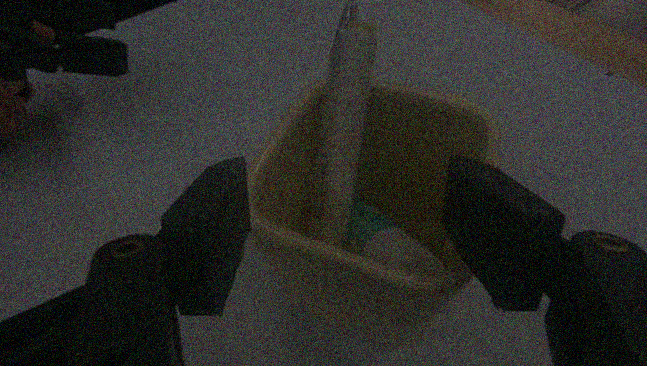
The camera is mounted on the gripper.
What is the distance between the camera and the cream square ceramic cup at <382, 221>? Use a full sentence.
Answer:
Along the camera's viewing axis, the cream square ceramic cup at <382, 221> is 6.1 in out.
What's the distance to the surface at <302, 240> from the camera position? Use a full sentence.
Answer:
Judging by eye, the surface at <302, 240> is 4.1 in from the camera.
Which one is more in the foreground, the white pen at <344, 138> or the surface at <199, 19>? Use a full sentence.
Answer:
The nearer to the camera, of the white pen at <344, 138> and the surface at <199, 19>, is the white pen at <344, 138>.
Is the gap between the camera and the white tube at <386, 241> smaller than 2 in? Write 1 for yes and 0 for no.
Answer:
0
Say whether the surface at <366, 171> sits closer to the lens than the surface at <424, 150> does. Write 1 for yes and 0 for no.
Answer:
0
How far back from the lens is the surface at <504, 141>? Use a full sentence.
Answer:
The camera sees the surface at <504, 141> at a depth of 10.0 in.
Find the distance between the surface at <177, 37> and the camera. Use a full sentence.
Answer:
Seen from the camera, the surface at <177, 37> lies at a depth of 14.1 in.
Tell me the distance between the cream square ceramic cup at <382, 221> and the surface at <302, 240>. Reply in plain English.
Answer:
Straight-line distance, the cream square ceramic cup at <382, 221> to the surface at <302, 240>: 2.4 in.
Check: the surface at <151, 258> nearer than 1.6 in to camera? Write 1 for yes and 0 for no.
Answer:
0
